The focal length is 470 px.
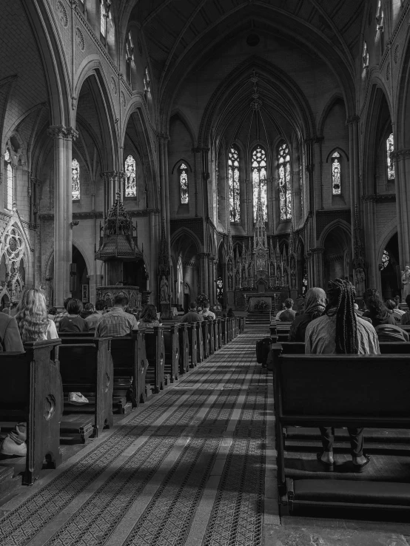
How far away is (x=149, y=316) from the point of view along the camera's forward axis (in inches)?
327

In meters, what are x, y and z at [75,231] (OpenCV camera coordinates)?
(-8.11, -2.61, 29.06)

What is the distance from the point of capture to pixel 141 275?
29.6 meters

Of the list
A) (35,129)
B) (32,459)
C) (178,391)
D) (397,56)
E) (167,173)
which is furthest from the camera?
(167,173)

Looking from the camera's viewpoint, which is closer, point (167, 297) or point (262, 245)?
point (167, 297)

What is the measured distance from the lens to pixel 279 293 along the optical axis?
33.5 meters

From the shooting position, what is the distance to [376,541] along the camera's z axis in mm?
2639

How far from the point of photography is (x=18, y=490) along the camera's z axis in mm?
3383

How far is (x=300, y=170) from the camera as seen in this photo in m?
37.9

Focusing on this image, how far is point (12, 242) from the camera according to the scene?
2441 centimetres

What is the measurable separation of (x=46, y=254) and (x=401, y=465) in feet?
85.2

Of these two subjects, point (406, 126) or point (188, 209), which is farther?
point (188, 209)

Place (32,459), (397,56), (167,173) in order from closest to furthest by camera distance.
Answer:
(32,459), (397,56), (167,173)

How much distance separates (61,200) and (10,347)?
1272cm

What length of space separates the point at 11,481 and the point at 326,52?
103ft

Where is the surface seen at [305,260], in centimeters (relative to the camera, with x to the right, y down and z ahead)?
(761, -98, 3534)

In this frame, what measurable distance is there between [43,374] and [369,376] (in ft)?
7.95

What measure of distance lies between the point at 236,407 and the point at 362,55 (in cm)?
2579

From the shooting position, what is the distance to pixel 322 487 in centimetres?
303

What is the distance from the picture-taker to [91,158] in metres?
29.0

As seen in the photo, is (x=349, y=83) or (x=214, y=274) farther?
(x=214, y=274)

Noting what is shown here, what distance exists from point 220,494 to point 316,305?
2244 millimetres

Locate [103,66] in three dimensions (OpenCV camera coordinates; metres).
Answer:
(-4.37, -8.88, 19.98)
